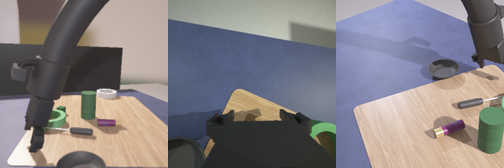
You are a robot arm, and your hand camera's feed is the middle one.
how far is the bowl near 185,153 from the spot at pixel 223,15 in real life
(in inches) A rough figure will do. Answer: around 70 in
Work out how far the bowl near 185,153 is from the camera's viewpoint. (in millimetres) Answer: around 126 mm
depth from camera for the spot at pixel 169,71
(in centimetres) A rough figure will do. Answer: around 16 cm
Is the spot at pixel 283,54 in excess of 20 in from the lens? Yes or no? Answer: no
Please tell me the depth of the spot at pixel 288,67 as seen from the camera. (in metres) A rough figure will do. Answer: around 0.19 m
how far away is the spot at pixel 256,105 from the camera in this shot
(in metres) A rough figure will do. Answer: around 0.16 m
